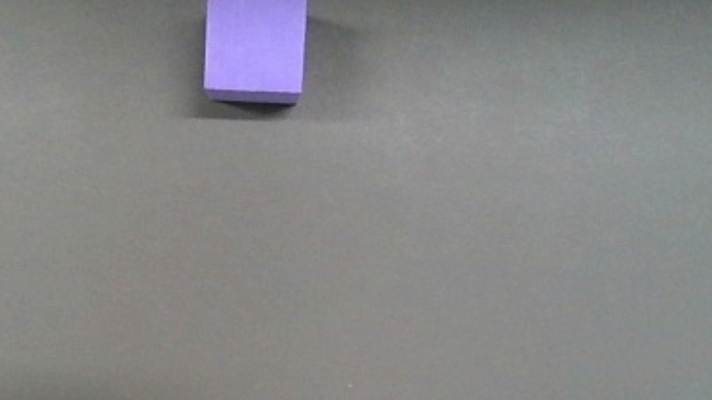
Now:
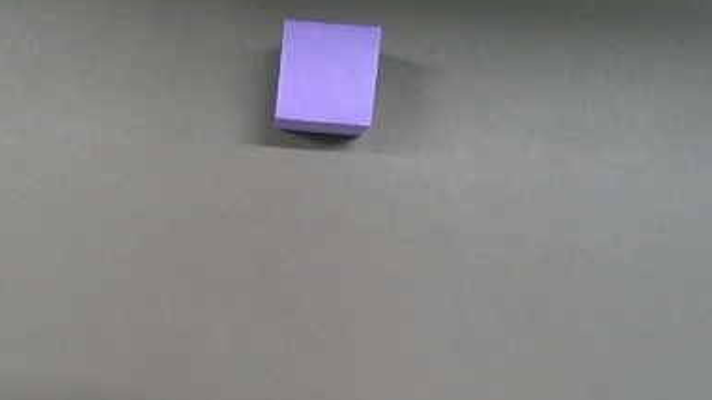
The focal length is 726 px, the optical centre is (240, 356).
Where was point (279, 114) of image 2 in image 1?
[208, 85]
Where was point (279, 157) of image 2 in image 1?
[215, 129]
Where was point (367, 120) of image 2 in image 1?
[297, 87]
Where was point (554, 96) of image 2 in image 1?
[489, 54]
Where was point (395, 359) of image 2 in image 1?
[342, 329]
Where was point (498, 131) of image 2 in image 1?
[434, 93]
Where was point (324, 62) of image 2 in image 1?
[250, 29]
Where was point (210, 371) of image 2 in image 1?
[157, 348]
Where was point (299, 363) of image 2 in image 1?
[247, 337]
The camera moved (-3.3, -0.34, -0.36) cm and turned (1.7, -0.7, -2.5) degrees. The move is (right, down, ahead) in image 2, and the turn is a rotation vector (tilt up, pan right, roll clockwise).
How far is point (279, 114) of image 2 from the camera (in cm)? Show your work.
Same point in image 1: (208, 85)
Lens distortion: small
Corrected for the turn = (208, 85) rotated by (-1.7, 0.7, 2.5) degrees = (228, 108)
Parallax in x = 228 - 279 = -51 px
Pixels from centre = 228 - 240 = -12 px
Depth = (focal length * move right - pixels from centre * move ahead) / parallax = (726 * (-3.3) - (-12) * (-0.36)) / (-51) = (-2395.8 - 4.32) / (-51) = -2400.12 / (-51) = 47.1 cm
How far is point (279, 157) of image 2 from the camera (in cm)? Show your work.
Same point in image 1: (215, 129)
Lens distortion: small
Corrected for the turn = (215, 129) rotated by (-1.7, 0.7, 2.5) degrees = (233, 152)
Parallax in x = 233 - 279 = -46 px
Pixels from centre = 233 - 240 = -7 px
Depth = (focal length * move right - pixels from centre * move ahead) / parallax = (726 * (-3.3) - (-7) * (-0.36)) / (-46) = (-2395.8 - 2.52) / (-46) = -2398.32 / (-46) = 52.1 cm
